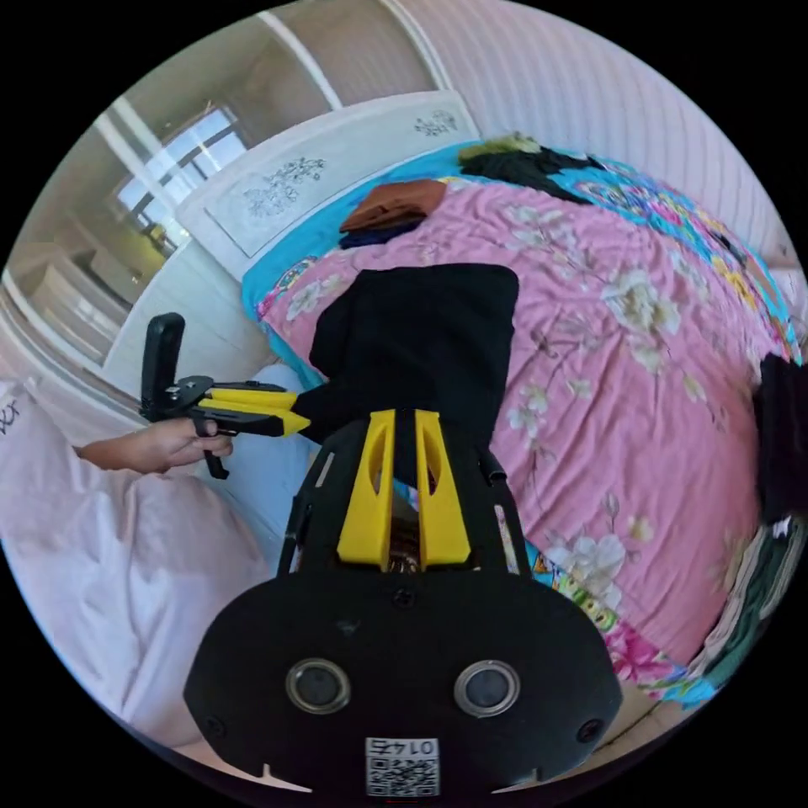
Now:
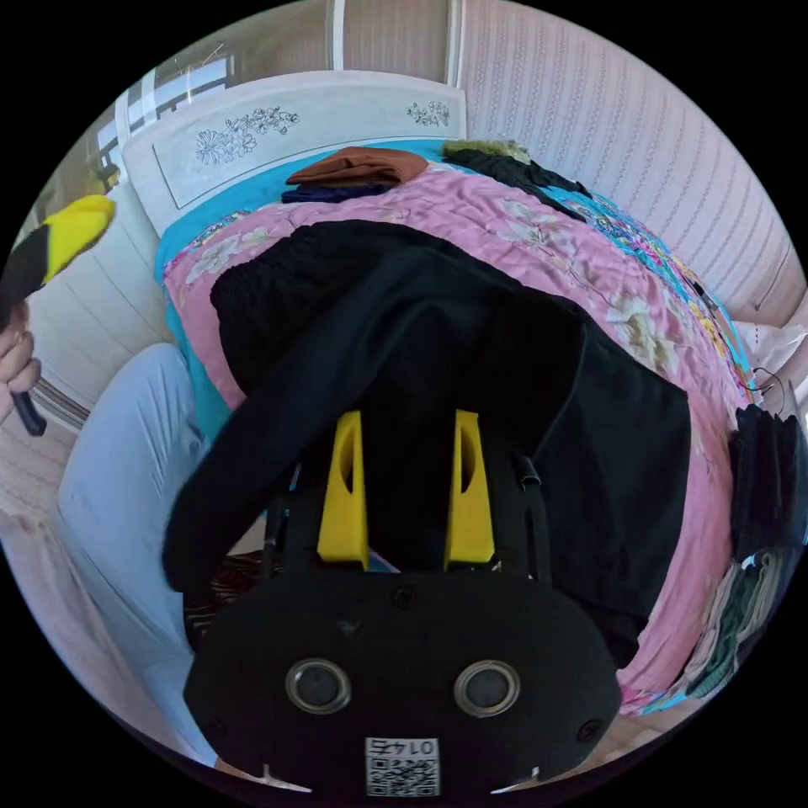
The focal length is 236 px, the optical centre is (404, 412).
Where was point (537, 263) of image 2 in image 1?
[536, 265]
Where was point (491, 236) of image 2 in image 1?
[501, 249]
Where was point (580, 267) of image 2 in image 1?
[580, 255]
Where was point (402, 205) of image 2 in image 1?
[432, 239]
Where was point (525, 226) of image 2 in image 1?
[530, 231]
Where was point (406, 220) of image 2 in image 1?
[435, 254]
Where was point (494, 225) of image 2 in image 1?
[503, 238]
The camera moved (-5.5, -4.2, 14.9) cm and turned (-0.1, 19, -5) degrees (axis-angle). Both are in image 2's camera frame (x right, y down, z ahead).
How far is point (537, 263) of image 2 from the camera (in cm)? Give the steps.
Match in image 1: (536, 265)
Lens distortion: too large to triangulate
Depth by eye: about 29.1 cm
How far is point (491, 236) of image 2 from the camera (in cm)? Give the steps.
Match in image 1: (501, 249)
Lens distortion: too large to triangulate
Depth by eye: about 31.6 cm
